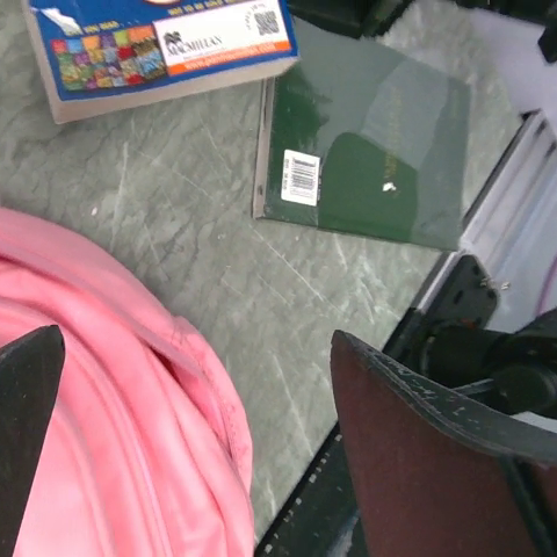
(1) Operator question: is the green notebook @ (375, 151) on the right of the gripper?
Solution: Yes.
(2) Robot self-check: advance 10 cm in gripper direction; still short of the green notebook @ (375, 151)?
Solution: Yes.
